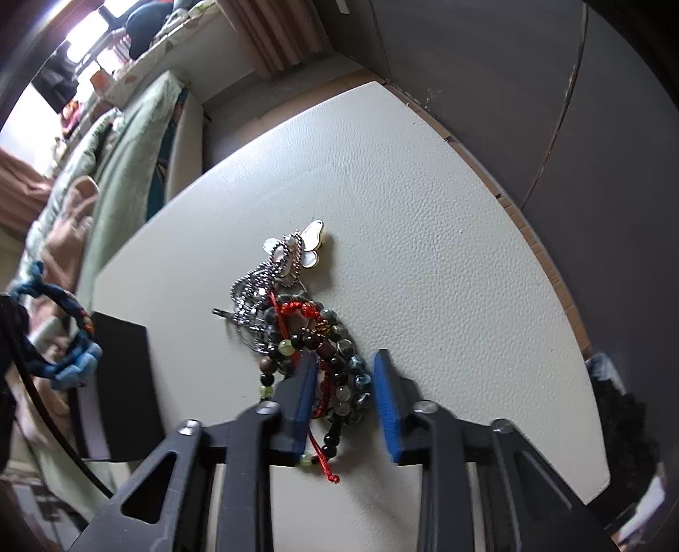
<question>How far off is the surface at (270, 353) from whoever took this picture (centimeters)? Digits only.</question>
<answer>12.9</answer>
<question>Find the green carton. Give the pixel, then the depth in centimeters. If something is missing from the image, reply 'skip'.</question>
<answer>skip</answer>
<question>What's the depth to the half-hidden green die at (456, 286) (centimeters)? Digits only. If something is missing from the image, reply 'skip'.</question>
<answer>skip</answer>
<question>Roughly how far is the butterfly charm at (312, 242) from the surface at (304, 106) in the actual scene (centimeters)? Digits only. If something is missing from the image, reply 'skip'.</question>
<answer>108.4</answer>
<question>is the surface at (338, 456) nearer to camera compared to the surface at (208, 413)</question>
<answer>yes</answer>
